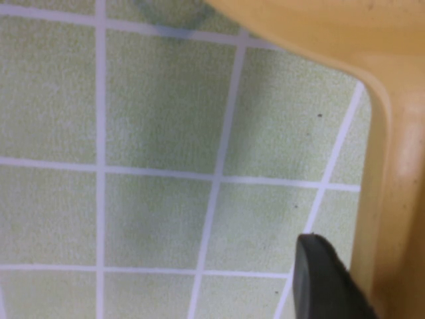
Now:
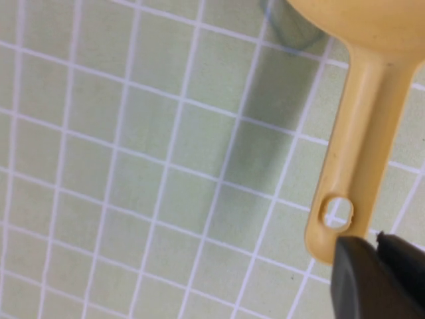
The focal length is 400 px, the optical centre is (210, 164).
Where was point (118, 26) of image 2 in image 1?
out of view
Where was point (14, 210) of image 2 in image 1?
out of view
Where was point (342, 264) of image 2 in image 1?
on the gripper
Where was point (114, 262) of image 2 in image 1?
out of view
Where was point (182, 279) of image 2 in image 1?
out of view
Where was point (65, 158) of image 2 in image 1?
out of view
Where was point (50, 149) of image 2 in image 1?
out of view
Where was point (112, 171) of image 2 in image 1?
out of view
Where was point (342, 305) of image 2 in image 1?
on the gripper
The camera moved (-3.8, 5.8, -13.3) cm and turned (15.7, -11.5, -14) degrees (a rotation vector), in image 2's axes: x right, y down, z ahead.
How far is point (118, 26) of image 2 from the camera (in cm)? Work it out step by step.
Same point in image 1: out of view, so can't triangulate
Estimated depth ≈ 30.1 cm
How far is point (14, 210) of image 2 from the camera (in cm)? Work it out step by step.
Same point in image 1: out of view, so can't triangulate
Estimated depth ≈ 37.5 cm
